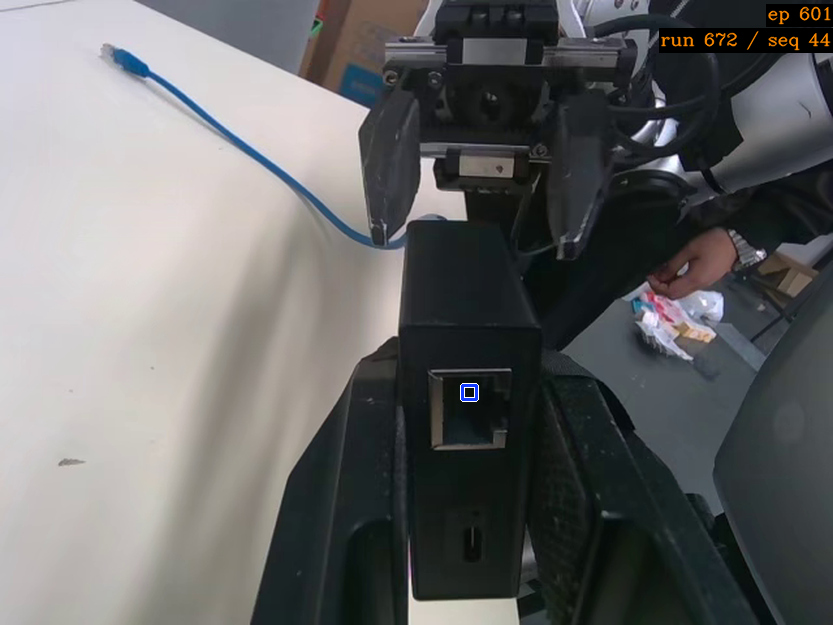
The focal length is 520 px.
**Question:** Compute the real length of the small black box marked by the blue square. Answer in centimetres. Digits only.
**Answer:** 7.1

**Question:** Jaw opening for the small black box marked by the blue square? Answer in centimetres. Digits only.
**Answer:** 1.9

